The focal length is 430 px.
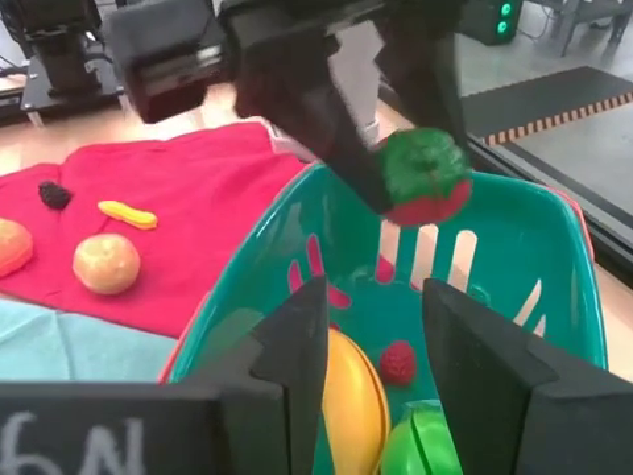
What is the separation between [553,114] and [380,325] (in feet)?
8.03

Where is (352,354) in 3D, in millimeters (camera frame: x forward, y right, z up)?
(242, 21, -66)

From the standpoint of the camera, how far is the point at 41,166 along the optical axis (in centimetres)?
46.1

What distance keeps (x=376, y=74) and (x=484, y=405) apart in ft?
1.30

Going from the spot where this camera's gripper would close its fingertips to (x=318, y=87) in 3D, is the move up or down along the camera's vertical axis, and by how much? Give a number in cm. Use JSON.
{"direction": "up", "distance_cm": 7.6}

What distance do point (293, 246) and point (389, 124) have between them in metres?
0.30

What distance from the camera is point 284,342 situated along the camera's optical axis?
72 millimetres

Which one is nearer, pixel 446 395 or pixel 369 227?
pixel 446 395

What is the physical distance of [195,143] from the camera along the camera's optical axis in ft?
1.59

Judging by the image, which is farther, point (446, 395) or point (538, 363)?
point (446, 395)

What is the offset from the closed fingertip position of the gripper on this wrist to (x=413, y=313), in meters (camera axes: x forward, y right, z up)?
(0.189, 0.053, -0.035)

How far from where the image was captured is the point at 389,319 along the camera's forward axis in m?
0.30

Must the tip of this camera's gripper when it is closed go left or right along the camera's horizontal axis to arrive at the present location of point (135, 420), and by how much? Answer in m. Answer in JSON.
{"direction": "left", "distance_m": 0.030}

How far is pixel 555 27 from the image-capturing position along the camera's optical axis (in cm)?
302.6

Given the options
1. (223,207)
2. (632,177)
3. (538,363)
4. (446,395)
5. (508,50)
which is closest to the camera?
(538,363)

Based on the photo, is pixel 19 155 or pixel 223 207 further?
pixel 19 155

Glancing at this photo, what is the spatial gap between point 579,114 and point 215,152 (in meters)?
2.46

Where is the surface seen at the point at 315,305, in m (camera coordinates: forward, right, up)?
(0.089, 0.000, -0.014)

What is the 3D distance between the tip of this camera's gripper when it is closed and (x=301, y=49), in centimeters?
10.2

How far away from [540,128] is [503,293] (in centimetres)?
223.9

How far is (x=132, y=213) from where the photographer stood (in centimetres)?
38.2

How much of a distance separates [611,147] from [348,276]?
7.471 feet

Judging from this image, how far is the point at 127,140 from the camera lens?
0.51 meters

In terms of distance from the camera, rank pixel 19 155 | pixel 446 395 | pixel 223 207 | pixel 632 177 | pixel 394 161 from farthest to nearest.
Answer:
pixel 632 177, pixel 19 155, pixel 223 207, pixel 394 161, pixel 446 395

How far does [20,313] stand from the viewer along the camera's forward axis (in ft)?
1.03

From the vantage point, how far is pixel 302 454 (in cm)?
7.7

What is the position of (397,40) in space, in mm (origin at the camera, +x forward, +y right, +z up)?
(197, 38, 92)
